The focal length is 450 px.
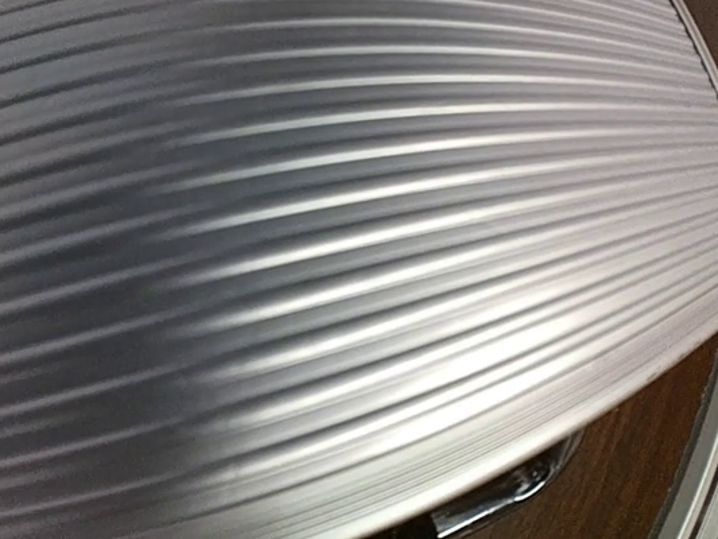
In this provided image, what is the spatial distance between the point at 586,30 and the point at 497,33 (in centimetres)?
2.4

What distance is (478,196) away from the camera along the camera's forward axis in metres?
0.053

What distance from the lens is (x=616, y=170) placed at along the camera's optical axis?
0.062m

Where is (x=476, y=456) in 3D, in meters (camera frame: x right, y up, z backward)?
(0.013, -0.021, -0.047)

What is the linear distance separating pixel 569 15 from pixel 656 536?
184 millimetres

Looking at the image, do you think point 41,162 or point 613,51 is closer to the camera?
point 41,162

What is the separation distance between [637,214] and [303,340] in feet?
0.181

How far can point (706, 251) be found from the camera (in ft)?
0.222

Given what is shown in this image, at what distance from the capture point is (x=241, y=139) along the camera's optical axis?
0.046 metres

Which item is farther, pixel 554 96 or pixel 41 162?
pixel 554 96

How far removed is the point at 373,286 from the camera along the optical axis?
4.7 centimetres

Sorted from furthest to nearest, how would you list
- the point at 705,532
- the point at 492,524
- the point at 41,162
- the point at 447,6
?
the point at 705,532, the point at 492,524, the point at 447,6, the point at 41,162

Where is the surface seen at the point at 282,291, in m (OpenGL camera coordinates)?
(-0.008, -0.002, -0.044)

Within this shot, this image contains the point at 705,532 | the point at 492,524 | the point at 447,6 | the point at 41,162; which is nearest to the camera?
the point at 41,162

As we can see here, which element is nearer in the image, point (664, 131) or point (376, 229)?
point (376, 229)

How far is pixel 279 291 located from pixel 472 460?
0.028 metres

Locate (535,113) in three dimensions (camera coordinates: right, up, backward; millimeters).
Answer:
(25, 22, -59)

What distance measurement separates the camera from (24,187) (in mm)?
38

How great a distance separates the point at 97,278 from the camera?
39 mm

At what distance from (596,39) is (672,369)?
136mm

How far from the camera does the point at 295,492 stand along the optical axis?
4.0 cm

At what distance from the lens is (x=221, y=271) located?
4.2 centimetres

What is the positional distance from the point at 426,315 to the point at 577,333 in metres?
0.022
